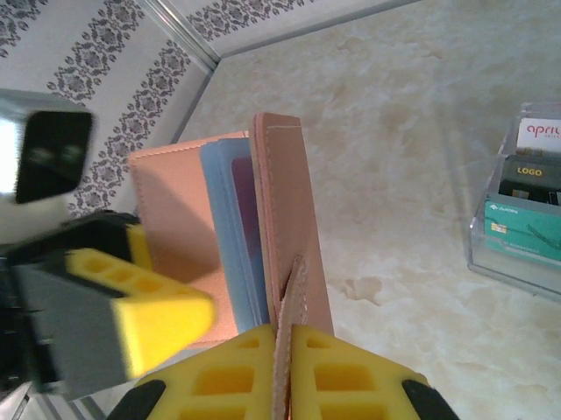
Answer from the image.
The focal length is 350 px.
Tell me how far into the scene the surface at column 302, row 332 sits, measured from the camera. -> Roughly 0.08 metres.
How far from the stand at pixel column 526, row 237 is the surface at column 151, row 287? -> Roughly 0.27 metres.
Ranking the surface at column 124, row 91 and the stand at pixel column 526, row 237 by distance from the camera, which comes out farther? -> The surface at column 124, row 91.
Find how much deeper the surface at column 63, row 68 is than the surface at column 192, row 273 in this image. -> Roughly 0.46 metres.
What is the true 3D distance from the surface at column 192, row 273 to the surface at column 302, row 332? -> Roughly 0.10 metres.
